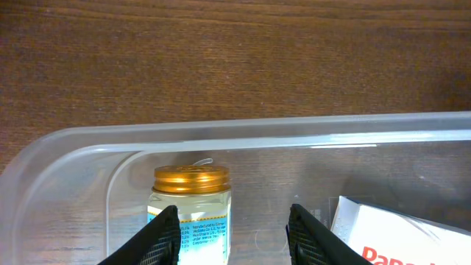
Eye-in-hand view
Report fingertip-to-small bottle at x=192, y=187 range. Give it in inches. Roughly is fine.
1
